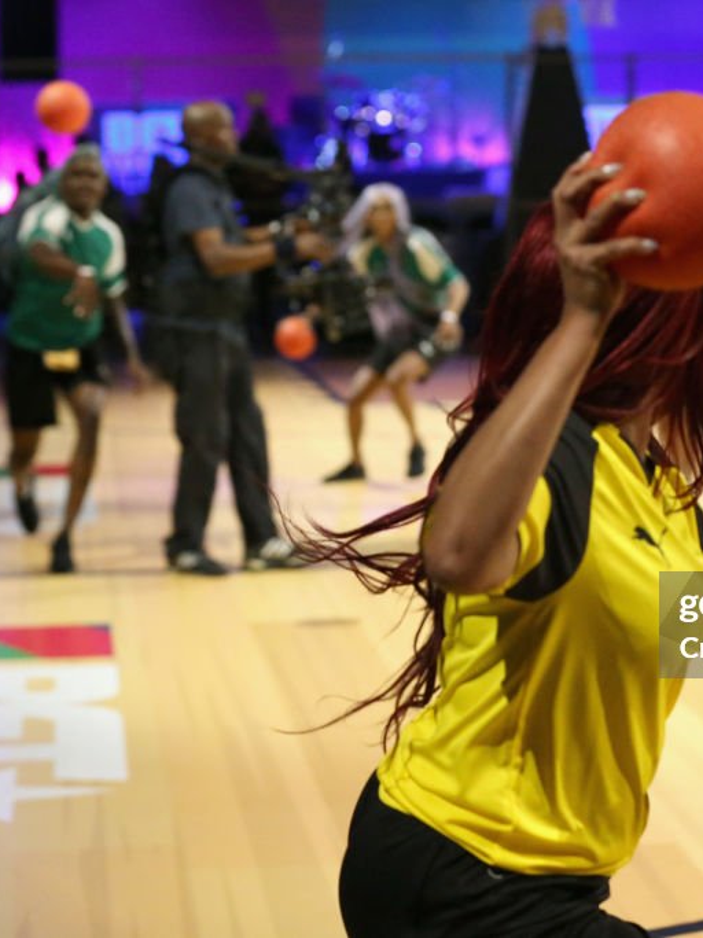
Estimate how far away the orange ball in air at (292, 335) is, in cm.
1017.2
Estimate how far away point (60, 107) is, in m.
8.875
